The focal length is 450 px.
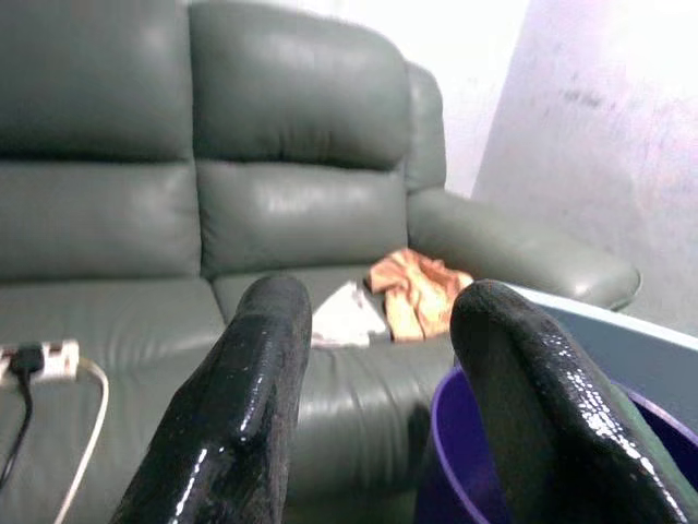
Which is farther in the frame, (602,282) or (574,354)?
(602,282)

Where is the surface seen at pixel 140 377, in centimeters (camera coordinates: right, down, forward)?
(-30.2, 16.1, 61.5)

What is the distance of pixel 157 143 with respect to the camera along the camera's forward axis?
90.5 centimetres

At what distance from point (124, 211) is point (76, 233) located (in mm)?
95

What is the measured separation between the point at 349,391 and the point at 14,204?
724 mm

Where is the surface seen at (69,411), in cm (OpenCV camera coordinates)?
(-35.4, 18.4, 54.0)

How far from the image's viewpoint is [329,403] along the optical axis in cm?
62.5

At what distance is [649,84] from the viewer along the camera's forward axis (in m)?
1.155

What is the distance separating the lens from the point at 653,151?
114.5 centimetres

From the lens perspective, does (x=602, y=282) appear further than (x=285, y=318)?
Yes

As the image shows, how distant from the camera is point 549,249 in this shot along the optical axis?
943 millimetres

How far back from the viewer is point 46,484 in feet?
1.535

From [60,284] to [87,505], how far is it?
507 mm

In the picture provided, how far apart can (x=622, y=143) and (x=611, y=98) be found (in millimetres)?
136

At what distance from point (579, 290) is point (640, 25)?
81.8cm

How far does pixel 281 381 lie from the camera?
0.215ft

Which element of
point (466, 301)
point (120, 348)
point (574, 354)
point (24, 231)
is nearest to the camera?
point (574, 354)

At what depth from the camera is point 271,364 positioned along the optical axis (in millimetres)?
64

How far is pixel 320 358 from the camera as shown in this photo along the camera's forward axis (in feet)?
2.338

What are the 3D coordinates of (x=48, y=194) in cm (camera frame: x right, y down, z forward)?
(-59.4, -12.9, 84.5)

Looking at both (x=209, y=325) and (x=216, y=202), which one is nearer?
(x=209, y=325)

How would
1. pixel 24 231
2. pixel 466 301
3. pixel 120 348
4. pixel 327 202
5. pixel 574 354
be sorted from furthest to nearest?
pixel 327 202 → pixel 24 231 → pixel 120 348 → pixel 466 301 → pixel 574 354

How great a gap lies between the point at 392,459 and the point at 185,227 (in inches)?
24.46
